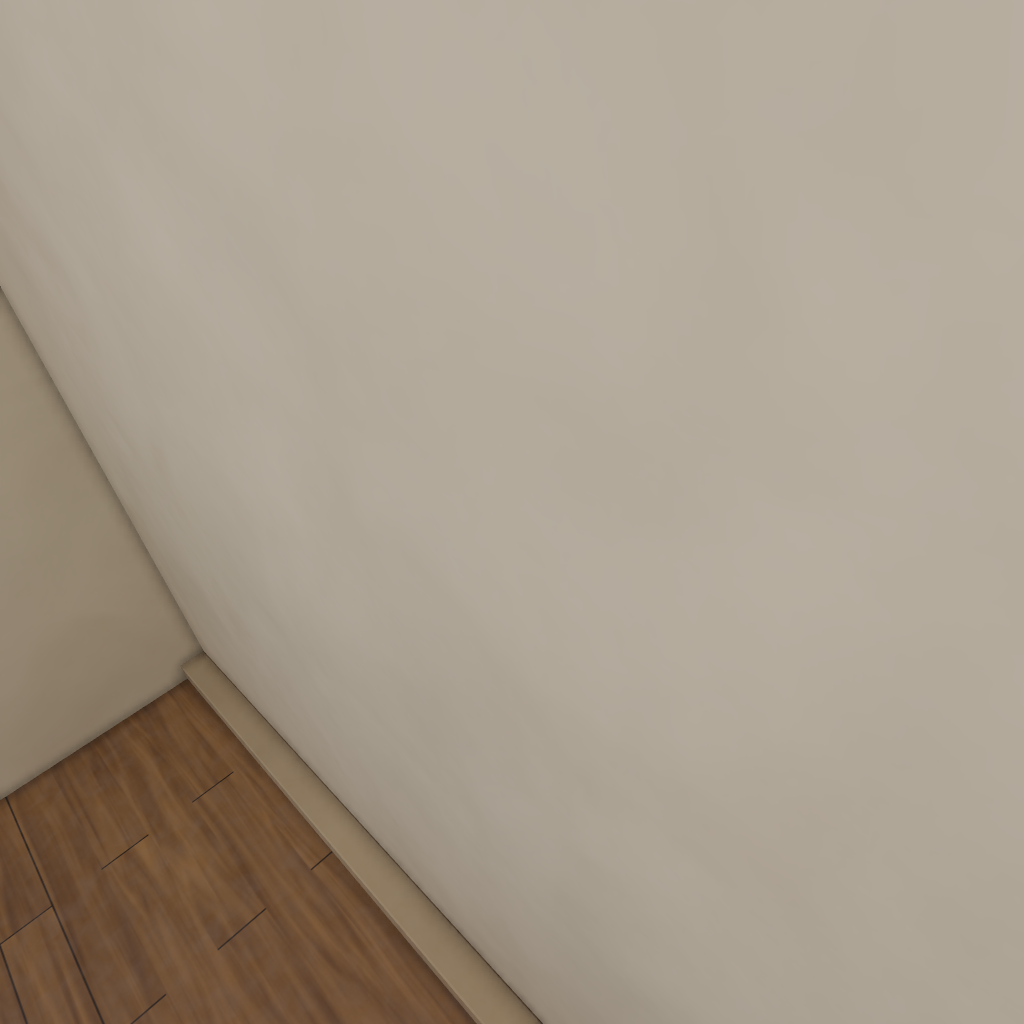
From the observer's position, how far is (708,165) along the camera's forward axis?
29.5 cm

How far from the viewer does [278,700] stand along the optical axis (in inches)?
69.59

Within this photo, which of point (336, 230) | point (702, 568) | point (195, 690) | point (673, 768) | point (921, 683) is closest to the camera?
point (921, 683)

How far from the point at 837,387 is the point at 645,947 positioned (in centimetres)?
70.4

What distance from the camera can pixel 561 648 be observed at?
0.591 metres

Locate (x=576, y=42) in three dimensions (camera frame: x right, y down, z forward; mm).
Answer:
(26, -192, 310)

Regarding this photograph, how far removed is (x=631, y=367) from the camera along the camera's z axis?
38.1 centimetres

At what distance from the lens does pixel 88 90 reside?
72.3 cm

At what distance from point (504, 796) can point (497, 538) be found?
43.8cm

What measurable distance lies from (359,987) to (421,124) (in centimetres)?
166.9

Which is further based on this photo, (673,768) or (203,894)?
(203,894)

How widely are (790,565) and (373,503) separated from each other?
445 millimetres

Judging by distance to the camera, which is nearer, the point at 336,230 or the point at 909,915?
the point at 909,915

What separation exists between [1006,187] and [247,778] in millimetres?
2140

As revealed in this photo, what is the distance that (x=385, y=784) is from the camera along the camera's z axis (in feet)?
4.440

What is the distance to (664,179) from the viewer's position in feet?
1.025

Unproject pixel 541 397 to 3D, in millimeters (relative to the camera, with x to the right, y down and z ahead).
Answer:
(17, -67, 447)

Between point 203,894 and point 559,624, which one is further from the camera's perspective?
point 203,894

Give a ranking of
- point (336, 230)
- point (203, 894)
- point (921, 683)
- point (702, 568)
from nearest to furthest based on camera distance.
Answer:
1. point (921, 683)
2. point (702, 568)
3. point (336, 230)
4. point (203, 894)

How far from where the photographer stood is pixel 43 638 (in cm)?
201.4

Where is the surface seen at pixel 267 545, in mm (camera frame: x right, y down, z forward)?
(-355, 49, 1105)

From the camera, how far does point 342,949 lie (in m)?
1.622

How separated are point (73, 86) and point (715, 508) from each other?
766mm
